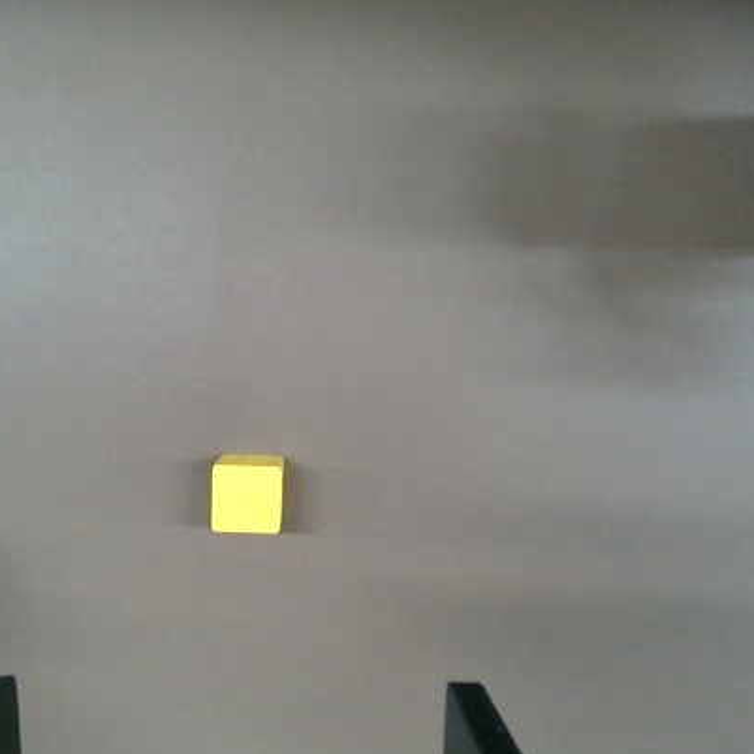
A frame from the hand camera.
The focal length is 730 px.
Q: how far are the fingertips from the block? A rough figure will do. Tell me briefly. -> 14 inches, roughly.
